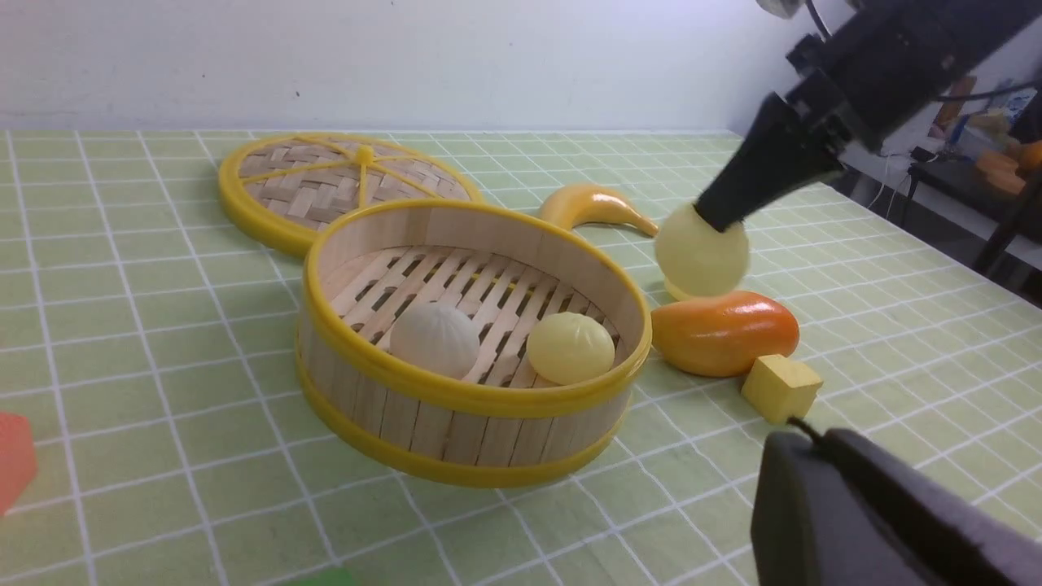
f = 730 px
depth to the clutter: 50.7 inches
Euclidean the steamer basket located at (x=455, y=396)–the clutter located at (x=989, y=155): 50.6 inches
breadth of the steamer basket: 7.8 inches
estimated depth of the steamer basket: 14.6 inches
